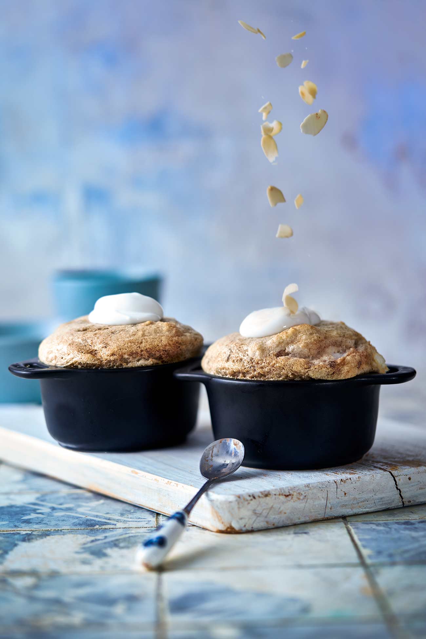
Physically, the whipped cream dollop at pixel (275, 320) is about 4.4 cm in length.
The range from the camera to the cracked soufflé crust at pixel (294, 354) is 61.1 cm.
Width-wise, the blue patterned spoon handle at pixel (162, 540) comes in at 1.1 cm.
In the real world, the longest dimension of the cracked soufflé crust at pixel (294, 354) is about 9.5 cm.
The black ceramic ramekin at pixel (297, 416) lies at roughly 60.3 cm from the camera.
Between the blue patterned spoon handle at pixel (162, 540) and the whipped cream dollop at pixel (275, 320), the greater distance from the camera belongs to the whipped cream dollop.
